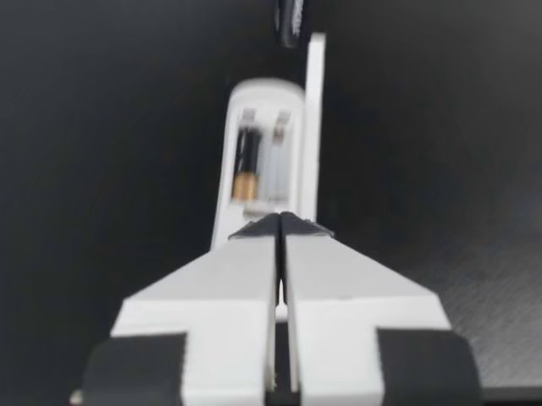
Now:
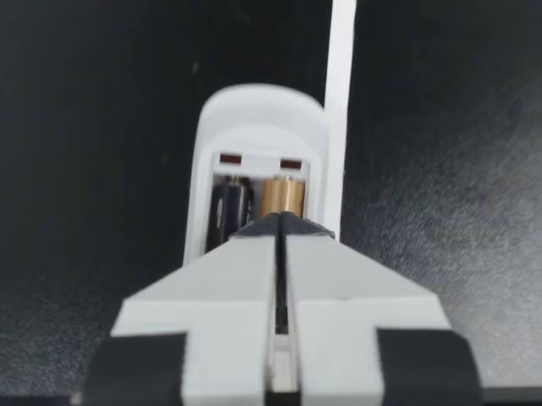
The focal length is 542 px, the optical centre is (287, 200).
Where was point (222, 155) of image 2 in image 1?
[244, 110]
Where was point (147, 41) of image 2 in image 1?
[199, 59]
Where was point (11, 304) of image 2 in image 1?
[108, 205]
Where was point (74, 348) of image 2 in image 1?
[147, 231]
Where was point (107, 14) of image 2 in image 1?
[174, 44]
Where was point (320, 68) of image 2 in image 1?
[304, 73]
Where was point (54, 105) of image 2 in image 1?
[140, 93]
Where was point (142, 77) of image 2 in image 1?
[195, 78]
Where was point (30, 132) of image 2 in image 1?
[124, 107]
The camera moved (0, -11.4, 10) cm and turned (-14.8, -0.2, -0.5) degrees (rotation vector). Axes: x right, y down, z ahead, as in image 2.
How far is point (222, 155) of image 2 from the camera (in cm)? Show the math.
Match in image 1: (244, 110)
Lens distortion: small
Without the rotation = (244, 110) rotated by (14.8, 0.2, 0.5) degrees = (244, -44)
Disparity in y = -44 − 155 = -199 px
Pixels from centre = -44 − 200 = -244 px
Depth = (focal length × move down − pixels from centre × move ahead) / disparity = (542 × (-11.4) − (-244) × 10) / (-199) = (-6178.8 − (-2440)) / (-199) = -3738.8 / (-199) = 18.8 cm
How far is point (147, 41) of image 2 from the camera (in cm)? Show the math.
Match in image 1: (199, 59)
Lens distortion: small
Without the rotation = (199, 59) rotated by (14.8, 0.2, 0.5) degrees = (193, -106)
Disparity in y = -106 − 41 = -147 px
Pixels from centre = -106 − 200 = -306 px
Depth = (focal length × move down − pixels from centre × move ahead) / disparity = (542 × (-11.4) − (-306) × 10) / (-147) = (-6178.8 − (-3060)) / (-147) = -3118.8 / (-147) = 21.2 cm
